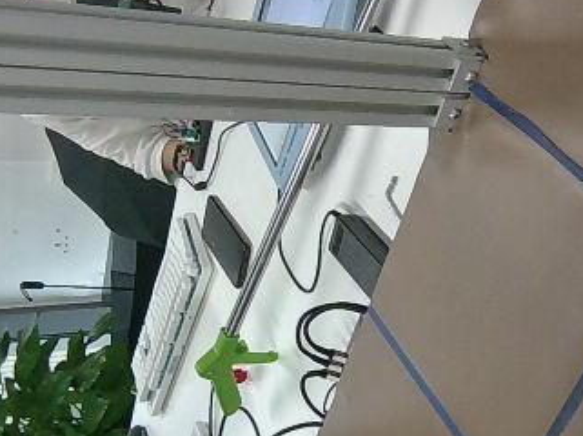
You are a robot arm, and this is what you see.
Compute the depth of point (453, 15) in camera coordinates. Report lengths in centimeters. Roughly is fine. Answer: Approximately 79cm.
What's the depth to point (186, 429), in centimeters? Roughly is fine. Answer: Approximately 148cm.
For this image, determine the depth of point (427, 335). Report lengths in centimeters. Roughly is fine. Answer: Approximately 71cm.
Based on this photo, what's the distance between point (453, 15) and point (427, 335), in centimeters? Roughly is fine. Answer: Approximately 30cm.
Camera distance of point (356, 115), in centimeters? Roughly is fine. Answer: Approximately 62cm.
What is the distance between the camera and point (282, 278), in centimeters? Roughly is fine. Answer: Approximately 112cm.
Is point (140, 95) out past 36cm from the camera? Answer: Yes.
